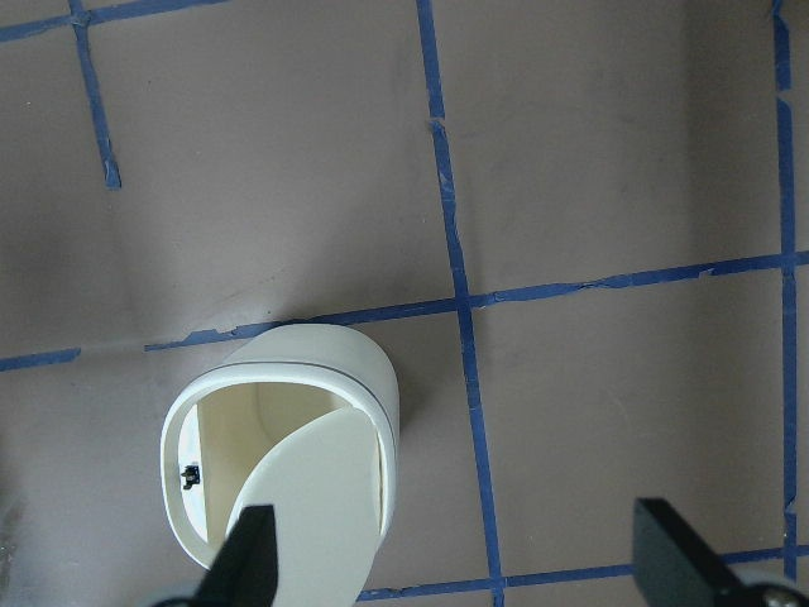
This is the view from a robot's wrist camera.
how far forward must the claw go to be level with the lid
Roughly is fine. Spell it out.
twelve centimetres
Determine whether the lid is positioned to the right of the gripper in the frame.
no
